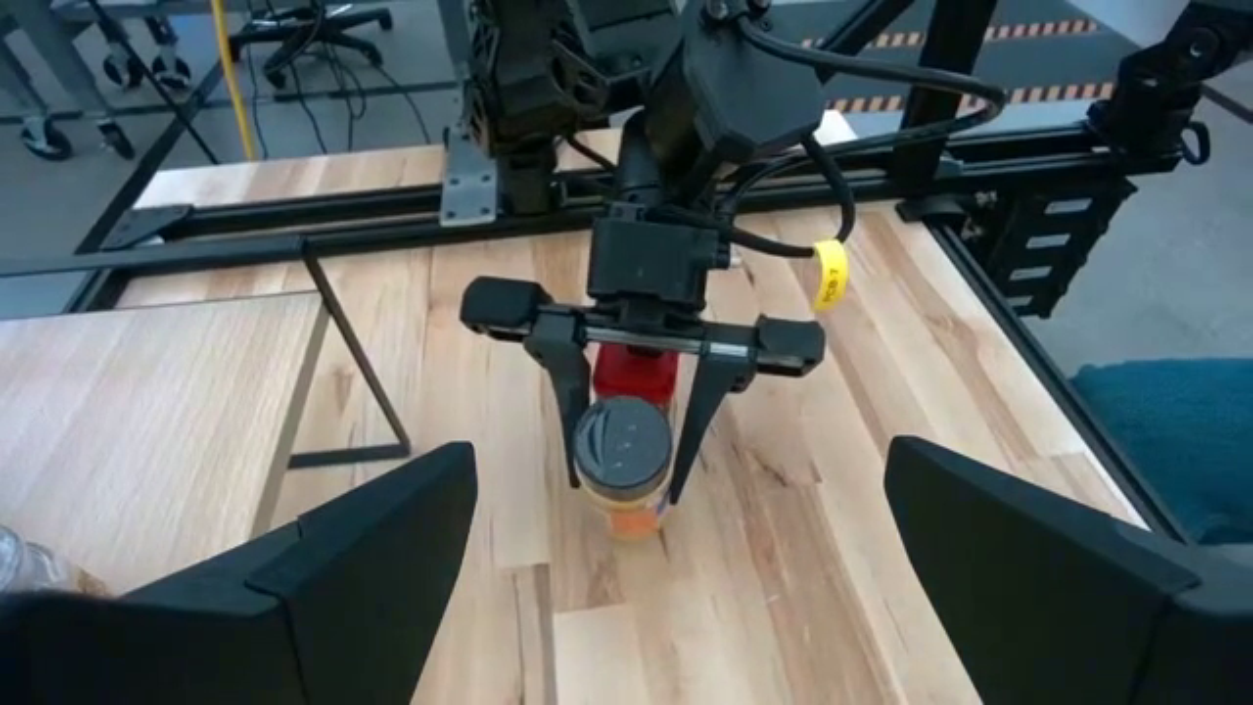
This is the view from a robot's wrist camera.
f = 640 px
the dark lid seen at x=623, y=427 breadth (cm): 4.3
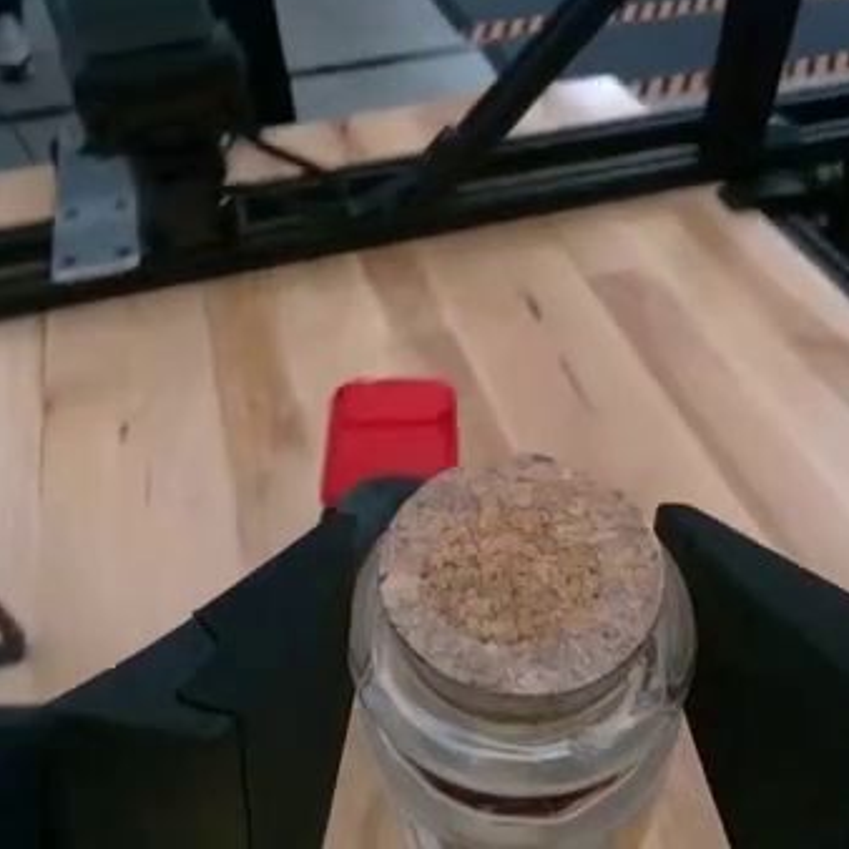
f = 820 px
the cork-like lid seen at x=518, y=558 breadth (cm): 2.8
